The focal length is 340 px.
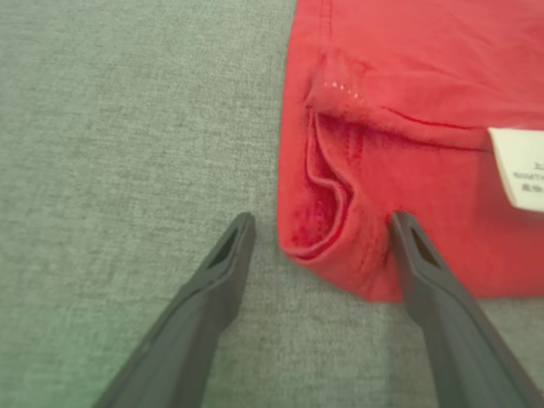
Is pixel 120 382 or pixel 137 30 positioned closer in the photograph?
pixel 120 382

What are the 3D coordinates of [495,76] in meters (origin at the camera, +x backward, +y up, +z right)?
(-0.139, 0.057, 0.099)

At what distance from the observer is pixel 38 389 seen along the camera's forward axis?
0.079m

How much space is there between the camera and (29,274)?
3.64 inches

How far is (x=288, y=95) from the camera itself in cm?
12.6

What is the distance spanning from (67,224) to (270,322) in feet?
0.205

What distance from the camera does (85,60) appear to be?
139 millimetres

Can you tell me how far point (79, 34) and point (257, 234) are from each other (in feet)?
0.390

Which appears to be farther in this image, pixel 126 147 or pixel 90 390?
pixel 126 147

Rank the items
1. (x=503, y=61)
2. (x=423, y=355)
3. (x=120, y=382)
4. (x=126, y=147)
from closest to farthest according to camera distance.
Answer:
(x=120, y=382) → (x=423, y=355) → (x=126, y=147) → (x=503, y=61)

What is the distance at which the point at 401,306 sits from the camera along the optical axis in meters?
0.090

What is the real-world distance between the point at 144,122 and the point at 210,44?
0.171ft

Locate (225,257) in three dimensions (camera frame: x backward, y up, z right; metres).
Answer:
(-0.089, -0.014, -0.011)

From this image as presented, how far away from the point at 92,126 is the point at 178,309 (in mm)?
77

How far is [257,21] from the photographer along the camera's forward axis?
0.165m

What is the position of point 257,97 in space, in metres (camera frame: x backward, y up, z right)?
(-0.131, 0.040, -0.005)

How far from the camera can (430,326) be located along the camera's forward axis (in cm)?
7.2

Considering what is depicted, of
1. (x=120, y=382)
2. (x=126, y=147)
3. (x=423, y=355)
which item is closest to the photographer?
(x=120, y=382)

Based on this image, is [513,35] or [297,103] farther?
[513,35]

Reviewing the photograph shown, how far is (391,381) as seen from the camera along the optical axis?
0.264 ft

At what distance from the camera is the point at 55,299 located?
0.089 m

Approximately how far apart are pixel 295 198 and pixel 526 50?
0.489 ft

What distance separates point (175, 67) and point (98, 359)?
105 millimetres
